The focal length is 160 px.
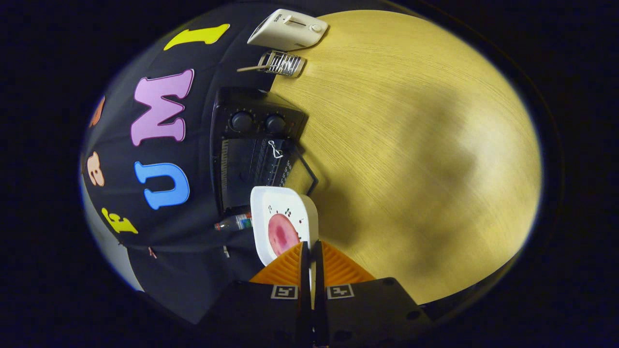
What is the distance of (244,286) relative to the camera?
0.197 ft

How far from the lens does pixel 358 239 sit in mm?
260

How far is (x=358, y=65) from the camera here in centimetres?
19.2

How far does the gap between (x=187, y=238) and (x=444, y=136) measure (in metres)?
1.173

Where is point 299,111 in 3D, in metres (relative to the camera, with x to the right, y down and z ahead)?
(-0.028, -0.158, 0.289)

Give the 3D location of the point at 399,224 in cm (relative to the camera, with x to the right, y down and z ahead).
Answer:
(12.3, 7.2, 19.7)

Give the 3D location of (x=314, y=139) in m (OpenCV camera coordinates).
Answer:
(0.002, -0.095, 0.315)

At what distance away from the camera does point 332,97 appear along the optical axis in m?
0.257

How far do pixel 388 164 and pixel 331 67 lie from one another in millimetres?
242

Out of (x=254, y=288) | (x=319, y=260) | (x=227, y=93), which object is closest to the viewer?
(x=254, y=288)

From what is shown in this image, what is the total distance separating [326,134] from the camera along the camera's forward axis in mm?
287

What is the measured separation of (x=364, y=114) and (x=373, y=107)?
0.021m

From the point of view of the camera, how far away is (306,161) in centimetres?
34.6

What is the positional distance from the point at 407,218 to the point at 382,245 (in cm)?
7.2

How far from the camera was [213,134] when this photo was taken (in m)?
0.225

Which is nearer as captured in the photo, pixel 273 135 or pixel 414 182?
pixel 414 182

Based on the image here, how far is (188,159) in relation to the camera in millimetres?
565

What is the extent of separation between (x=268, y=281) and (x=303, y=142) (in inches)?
12.54

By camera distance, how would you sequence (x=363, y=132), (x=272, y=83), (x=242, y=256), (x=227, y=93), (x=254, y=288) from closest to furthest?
1. (x=254, y=288)
2. (x=363, y=132)
3. (x=227, y=93)
4. (x=272, y=83)
5. (x=242, y=256)

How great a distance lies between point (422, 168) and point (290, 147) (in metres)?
0.246

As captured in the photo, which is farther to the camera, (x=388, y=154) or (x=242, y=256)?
(x=242, y=256)

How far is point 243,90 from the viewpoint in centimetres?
31.5

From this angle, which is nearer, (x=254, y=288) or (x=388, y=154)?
(x=254, y=288)
